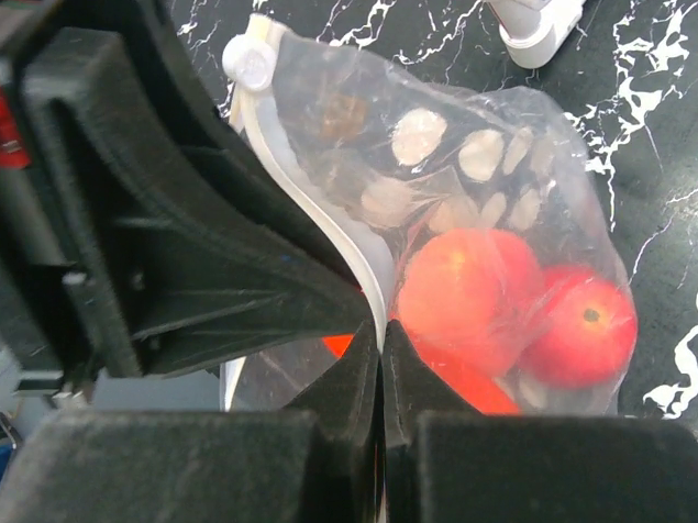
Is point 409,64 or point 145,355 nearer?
point 145,355

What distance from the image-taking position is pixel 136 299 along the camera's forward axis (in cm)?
13.7

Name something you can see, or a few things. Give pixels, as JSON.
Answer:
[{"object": "zipper", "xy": [367, 280]}]

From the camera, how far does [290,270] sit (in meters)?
0.143

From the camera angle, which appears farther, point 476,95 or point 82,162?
point 476,95

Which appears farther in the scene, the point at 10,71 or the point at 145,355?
the point at 145,355

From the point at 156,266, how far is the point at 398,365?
76 millimetres

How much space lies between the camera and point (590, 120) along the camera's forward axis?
12.67 inches

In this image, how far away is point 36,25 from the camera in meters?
0.094

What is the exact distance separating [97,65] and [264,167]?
6.6cm

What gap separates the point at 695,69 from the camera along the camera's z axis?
0.289 m

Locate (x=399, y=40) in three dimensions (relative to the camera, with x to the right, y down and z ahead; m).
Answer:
(0.043, -0.186, 0.399)

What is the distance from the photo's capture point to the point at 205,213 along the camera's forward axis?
0.395 feet

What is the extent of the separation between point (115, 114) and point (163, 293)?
0.064 metres

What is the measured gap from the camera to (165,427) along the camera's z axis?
0.035 m

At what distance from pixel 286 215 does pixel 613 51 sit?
0.288m

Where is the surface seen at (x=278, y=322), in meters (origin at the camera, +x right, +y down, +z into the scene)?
(-0.024, 0.021, 0.164)

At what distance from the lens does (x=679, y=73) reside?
11.56 inches
